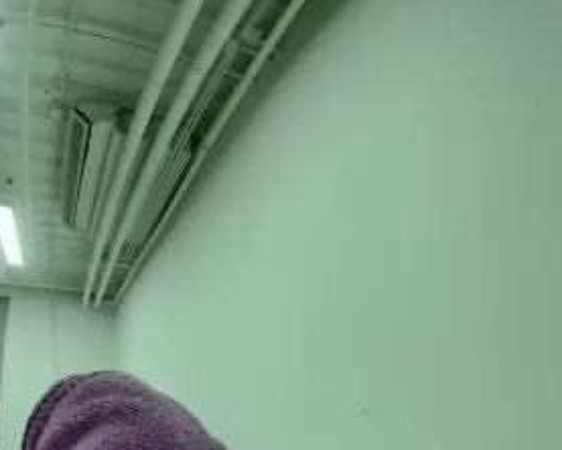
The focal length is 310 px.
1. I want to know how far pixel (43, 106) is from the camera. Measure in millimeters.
1661
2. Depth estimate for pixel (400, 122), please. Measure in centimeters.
93.3
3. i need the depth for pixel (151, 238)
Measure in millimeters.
2551
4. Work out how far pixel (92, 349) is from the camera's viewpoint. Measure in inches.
131.9
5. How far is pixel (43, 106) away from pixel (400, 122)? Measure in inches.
79.5
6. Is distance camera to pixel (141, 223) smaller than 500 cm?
Yes.
